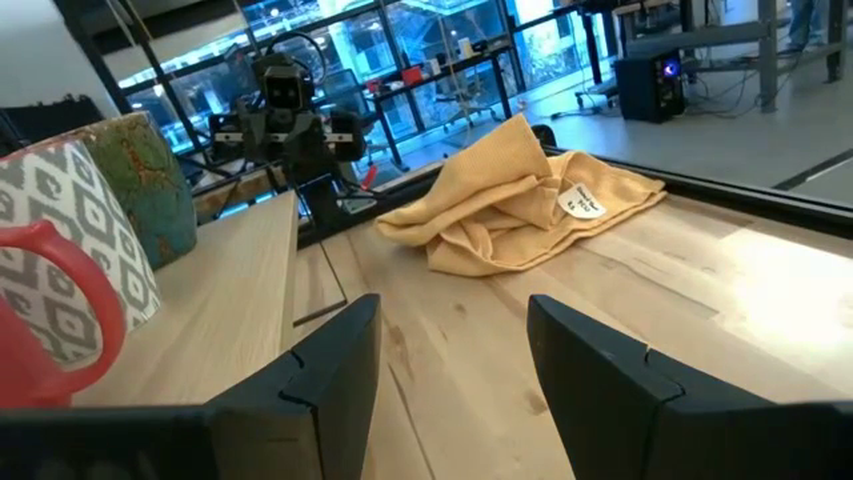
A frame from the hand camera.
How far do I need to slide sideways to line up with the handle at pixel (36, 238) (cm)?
Left 13.5 cm.
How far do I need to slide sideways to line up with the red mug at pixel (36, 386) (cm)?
Left 13.9 cm.
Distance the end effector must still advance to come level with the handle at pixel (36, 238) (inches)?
1.3 in.
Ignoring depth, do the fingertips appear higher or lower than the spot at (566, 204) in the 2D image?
Lower.
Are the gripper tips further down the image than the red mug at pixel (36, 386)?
No.
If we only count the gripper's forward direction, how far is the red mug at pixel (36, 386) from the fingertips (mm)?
20 mm.
